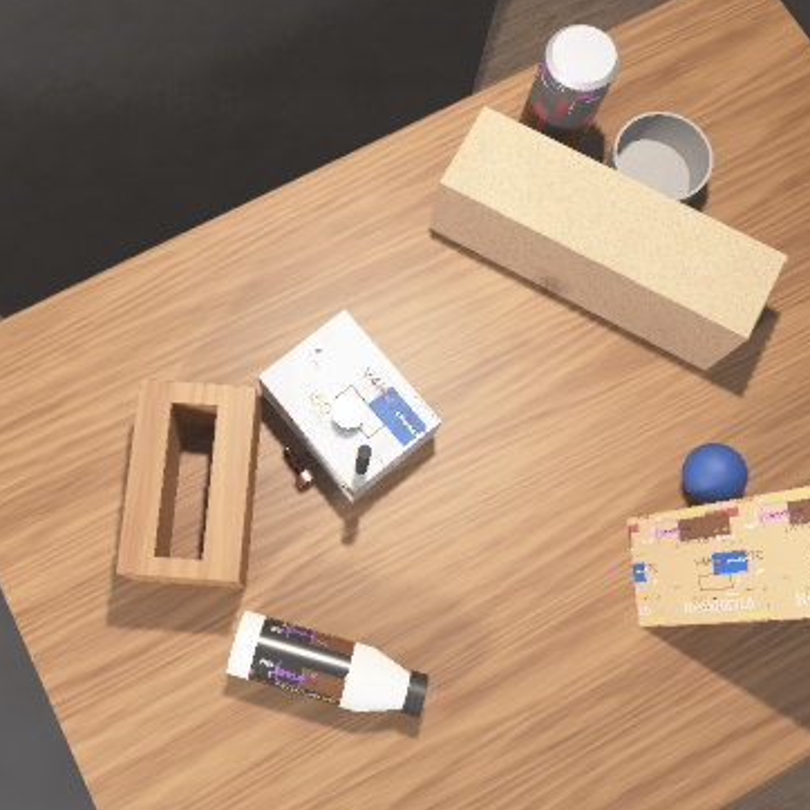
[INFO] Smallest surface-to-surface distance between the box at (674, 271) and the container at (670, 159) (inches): 0.6 in
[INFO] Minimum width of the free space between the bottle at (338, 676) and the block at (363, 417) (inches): 3.9 in
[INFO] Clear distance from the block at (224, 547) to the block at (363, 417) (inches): 0.3 in
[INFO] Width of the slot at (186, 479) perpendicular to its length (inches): 1.3 in
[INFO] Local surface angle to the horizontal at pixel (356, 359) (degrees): 0 degrees
